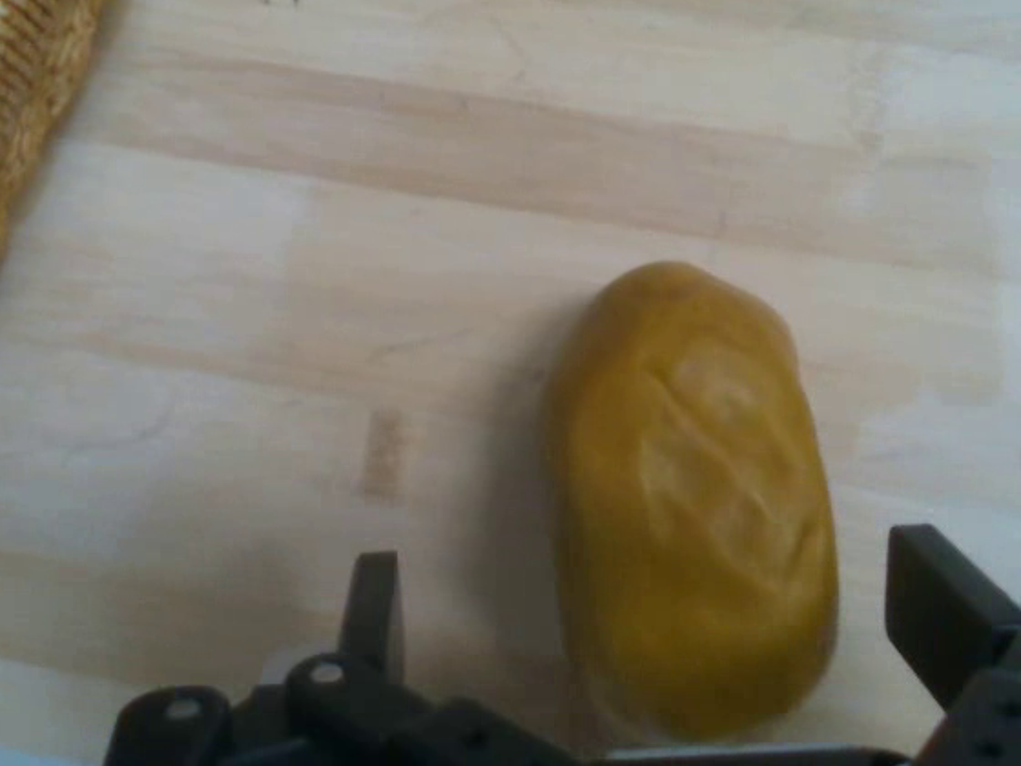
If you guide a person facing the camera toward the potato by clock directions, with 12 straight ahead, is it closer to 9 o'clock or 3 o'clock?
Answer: 9 o'clock
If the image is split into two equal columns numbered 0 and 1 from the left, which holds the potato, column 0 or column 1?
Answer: column 1
